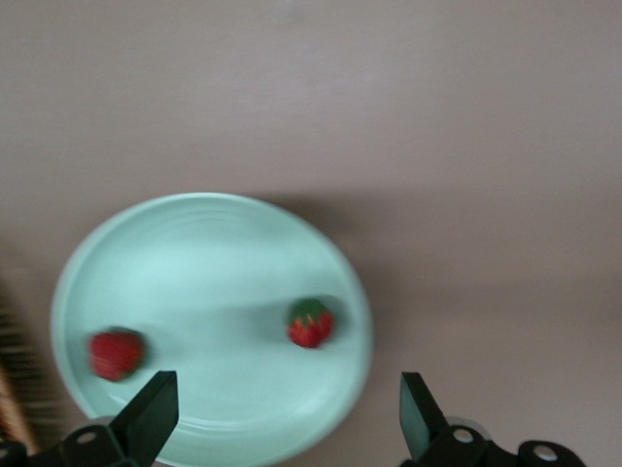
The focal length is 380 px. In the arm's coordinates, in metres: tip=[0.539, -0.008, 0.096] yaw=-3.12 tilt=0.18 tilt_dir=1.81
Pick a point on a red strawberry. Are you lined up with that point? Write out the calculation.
Red strawberry: at (312, 320)
Where the gripper would land: (293, 289)
Error right in the picture ≈ 0.013 m
Error up in the picture ≈ -0.012 m
Picture right, in the arm's axes = (cos(yaw), sin(yaw)) = (cos(-3.12), sin(-3.12)) = (-1.000, -0.022)
Picture up, in the arm's axes = (-sin(yaw), cos(yaw)) = (0.022, -1.000)
Move = error right × picture right + error up × picture up = 0.013 × (-1.000, -0.022) + (-0.012) × (0.022, -1.000) = (-0.013, 0.012) m
Goal = tip + move = (0.539, -0.008) + (-0.013, 0.012) = (0.526, 0.004) m
Distance to move = √((-0.013)² + 0.012²) = 0.018 m
Lined up (within 0.02 m)? 0.018 < 0.02, so yes
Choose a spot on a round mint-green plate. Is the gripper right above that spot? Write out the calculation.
Round mint-green plate: at (199, 271)
Where the gripper would land: (293, 289)
Error right in the picture ≈ -0.063 m
Error up in the picture ≈ 0.015 m
Picture right, in the arm's axes = (cos(yaw), sin(yaw)) = (cos(-3.12), sin(-3.12)) = (-1.000, -0.022)
Picture up, in the arm's axes = (-sin(yaw), cos(yaw)) = (0.022, -1.000)
Move = error right × picture right + error up × picture up = -0.063 × (-1.000, -0.022) + 0.015 × (0.022, -1.000) = (0.063, -0.014) m
Goal = tip + move = (0.539, -0.008) + (0.063, -0.014) = (0.602, -0.022) m
Distance to move = √(0.063² + (-0.014)²) = 0.065 m
Lined up (within 0.02 m)? 0.065 ≥ 0.02, so no
